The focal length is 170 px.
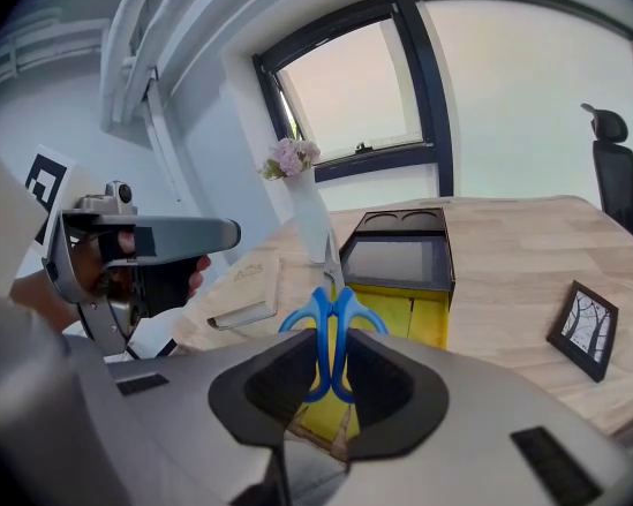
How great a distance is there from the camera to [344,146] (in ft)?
3.463

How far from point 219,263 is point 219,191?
590mm

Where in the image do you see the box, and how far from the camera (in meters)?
(405, 255), 0.289 meters

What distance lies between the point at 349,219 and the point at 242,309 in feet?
1.590

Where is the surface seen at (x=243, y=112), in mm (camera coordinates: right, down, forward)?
(-424, -780, 780)

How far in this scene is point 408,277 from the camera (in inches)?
9.63

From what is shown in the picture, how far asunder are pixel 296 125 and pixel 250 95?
1.195 ft

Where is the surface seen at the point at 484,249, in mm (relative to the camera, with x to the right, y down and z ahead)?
(372, -3, 289)

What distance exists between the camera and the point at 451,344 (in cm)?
18.9

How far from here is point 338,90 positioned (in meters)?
0.819

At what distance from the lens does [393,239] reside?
33.8cm

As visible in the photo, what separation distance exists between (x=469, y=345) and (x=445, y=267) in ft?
0.391

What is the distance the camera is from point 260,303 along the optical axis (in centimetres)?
34.5

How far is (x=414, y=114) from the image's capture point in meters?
0.737

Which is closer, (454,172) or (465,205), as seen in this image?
(465,205)

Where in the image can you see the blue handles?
(333, 337)

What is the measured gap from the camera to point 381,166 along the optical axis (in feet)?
2.840

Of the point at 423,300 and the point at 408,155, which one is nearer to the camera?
the point at 423,300

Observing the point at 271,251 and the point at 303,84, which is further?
the point at 303,84
